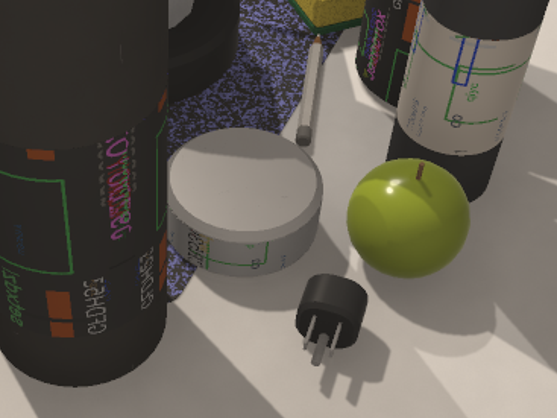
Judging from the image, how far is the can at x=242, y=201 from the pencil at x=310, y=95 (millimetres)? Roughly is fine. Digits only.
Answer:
127
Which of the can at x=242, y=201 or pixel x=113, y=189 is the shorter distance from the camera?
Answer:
pixel x=113, y=189
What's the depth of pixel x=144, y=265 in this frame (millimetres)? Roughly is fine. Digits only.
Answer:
457
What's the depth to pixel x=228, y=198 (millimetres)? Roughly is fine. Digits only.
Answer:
540
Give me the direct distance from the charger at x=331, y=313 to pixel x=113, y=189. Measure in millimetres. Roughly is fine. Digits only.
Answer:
143
